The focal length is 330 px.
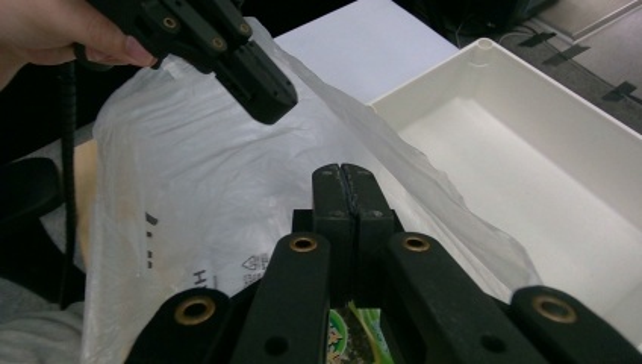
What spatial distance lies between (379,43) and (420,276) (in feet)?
1.73

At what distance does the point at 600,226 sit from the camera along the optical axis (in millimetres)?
342

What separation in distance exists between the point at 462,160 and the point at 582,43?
1542 millimetres

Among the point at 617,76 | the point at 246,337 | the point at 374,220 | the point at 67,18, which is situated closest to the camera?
the point at 246,337

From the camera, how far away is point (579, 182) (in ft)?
1.21

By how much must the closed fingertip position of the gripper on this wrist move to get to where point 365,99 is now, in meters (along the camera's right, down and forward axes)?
(0.055, -0.123, 0.354)

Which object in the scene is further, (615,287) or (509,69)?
(509,69)

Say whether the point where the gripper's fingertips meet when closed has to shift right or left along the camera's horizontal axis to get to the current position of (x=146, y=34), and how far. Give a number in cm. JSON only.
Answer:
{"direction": "left", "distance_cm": 8.8}

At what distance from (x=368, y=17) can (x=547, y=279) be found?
1.541 ft

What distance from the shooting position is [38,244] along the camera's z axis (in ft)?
1.44

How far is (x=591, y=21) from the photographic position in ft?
4.71

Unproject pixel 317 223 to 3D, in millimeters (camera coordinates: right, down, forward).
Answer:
(-1, 10, 81)

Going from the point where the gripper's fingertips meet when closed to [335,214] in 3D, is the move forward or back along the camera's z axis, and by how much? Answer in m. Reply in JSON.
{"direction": "back", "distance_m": 0.031}

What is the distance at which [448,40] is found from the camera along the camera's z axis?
1454 mm

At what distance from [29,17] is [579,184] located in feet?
1.61

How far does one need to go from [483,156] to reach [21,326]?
0.56m

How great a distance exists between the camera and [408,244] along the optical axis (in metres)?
0.07

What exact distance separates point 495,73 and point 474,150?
0.318 feet

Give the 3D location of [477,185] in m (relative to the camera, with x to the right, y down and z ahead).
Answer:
(0.182, 0.005, 0.380)

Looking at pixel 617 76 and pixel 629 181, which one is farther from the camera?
pixel 617 76

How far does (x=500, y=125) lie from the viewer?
421mm

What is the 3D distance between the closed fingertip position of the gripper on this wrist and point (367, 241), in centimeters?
3.3

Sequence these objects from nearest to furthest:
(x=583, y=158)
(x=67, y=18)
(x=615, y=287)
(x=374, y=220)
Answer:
(x=374, y=220) < (x=67, y=18) < (x=615, y=287) < (x=583, y=158)

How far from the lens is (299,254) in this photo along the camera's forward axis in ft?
0.23

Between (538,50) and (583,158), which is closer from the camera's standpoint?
(583,158)

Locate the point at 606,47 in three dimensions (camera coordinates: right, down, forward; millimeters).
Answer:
(1233, -576, 1411)

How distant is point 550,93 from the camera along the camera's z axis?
354 mm
